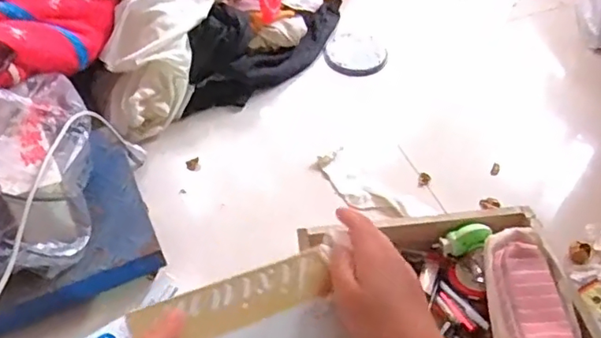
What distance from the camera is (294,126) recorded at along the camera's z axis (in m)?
1.08

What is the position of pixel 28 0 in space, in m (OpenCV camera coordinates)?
(-0.466, -0.289, 0.941)

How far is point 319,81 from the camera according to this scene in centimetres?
117.0

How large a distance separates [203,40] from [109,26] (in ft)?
0.58

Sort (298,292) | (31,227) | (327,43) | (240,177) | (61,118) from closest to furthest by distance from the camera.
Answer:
(298,292) → (31,227) → (61,118) → (240,177) → (327,43)

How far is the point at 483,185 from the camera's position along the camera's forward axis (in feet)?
3.49

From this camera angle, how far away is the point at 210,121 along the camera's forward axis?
108.8 cm

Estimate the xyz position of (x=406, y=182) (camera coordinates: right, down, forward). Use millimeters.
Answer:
(192, 25, 992)

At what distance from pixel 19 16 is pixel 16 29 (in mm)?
57

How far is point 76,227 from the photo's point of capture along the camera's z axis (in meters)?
0.81

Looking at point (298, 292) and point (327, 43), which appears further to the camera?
point (327, 43)

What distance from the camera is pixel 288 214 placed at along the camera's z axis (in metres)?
0.96

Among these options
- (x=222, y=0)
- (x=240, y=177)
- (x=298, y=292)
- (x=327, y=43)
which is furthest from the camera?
(x=327, y=43)

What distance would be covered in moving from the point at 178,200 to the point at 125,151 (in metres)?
0.13

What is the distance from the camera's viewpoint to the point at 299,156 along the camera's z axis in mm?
1038

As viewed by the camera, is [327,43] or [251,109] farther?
[327,43]

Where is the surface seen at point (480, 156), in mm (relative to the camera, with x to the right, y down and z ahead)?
(371, -25, 1130)

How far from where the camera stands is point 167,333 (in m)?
0.40

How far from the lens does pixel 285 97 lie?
3.720 ft

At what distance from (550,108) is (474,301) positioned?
2.404 ft

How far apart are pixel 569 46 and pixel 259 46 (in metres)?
0.72

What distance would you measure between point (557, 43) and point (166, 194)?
3.184ft
